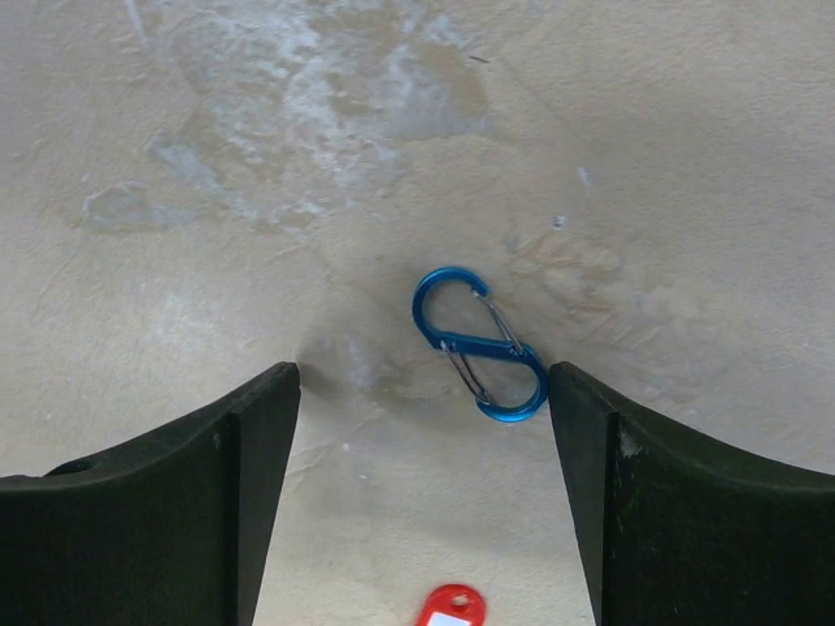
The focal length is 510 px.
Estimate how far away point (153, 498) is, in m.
0.072
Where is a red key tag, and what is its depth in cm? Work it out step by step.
Location: (450, 608)
Opposite edges: (423, 605), (485, 605)
Apparent size = 485 − 423 = 62 px
True size ≈ 2.2 cm
Distance = focal length × true size / apparent size = 510 × 2.2 / 62 = 18.1 cm
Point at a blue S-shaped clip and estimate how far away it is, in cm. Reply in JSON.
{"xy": [482, 344], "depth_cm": 15.0}
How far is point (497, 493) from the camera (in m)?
0.166
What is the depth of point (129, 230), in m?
0.145
